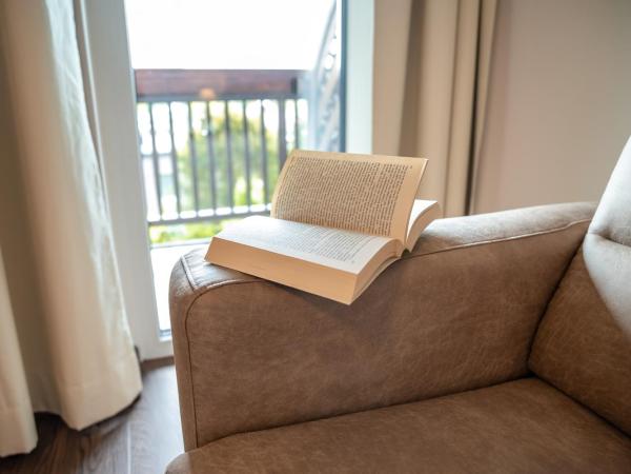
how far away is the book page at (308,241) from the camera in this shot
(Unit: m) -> 0.816 metres.
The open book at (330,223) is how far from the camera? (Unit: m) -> 0.857 metres.
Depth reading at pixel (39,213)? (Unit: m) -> 1.088 metres.
